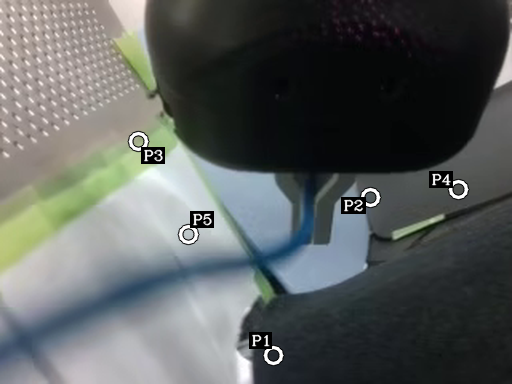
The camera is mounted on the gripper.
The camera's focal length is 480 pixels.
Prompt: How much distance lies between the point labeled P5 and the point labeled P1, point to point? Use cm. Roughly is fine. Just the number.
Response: 20

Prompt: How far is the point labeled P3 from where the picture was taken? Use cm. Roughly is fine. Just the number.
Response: 59

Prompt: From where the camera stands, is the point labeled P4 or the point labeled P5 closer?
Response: point labeled P5

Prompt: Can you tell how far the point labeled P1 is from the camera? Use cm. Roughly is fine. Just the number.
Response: 65

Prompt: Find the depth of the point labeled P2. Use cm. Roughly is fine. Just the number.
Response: 127

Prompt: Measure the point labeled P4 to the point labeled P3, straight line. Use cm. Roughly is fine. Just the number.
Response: 82

